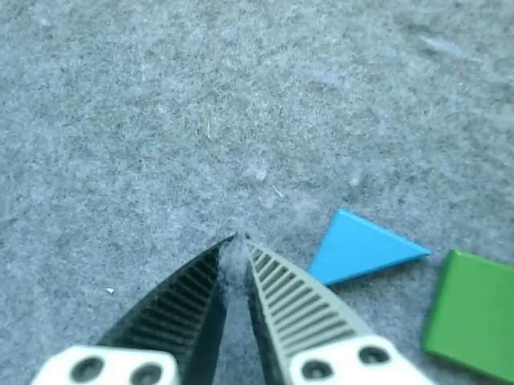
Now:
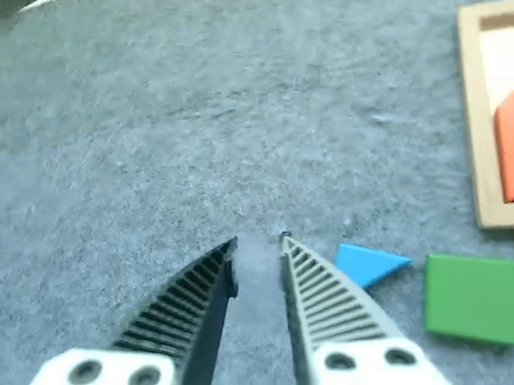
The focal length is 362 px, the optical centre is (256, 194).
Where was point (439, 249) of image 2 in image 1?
[466, 244]
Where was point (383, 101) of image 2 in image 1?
[442, 19]
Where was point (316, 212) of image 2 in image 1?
[313, 157]
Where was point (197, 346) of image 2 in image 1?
on the gripper
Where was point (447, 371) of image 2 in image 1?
out of view
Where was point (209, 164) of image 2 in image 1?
[174, 54]
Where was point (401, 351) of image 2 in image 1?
on the gripper
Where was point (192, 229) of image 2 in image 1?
[133, 142]
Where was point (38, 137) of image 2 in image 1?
out of view
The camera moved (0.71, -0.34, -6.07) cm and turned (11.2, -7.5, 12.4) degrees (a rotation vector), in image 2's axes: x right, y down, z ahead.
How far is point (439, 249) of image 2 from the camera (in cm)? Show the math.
In image 1: (466, 244)
Lens distortion: small
Corrected for the turn = (466, 244) rotated by (-11.2, 7.5, -12.4) degrees = (559, 268)
Shift in x = 559 − 439 = 120 px
Pixels from centre = 559 − 256 = 303 px
Depth = (focal length × move right − pixels from centre × move ahead) / shift = (362 × 0.71 − 303 × (-6.07)) / 120 = (257.02 − (-1839.21)) / 120 = 2096.23 / 120 = 17.5 cm
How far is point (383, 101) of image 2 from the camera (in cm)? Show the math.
In image 1: (442, 19)
Lens distortion: small
Corrected for the turn = (442, 19) rotated by (-11.2, 7.5, -12.4) degrees = (452, 51)
Shift in x = 452 − 383 = 69 px
Pixels from centre = 452 − 256 = 196 px
Depth = (focal length × move right − pixels from centre × move ahead) / shift = (362 × 0.71 − 196 × (-6.07)) / 69 = (257.02 − (-1189.72)) / 69 = 1446.74 / 69 = 21.0 cm
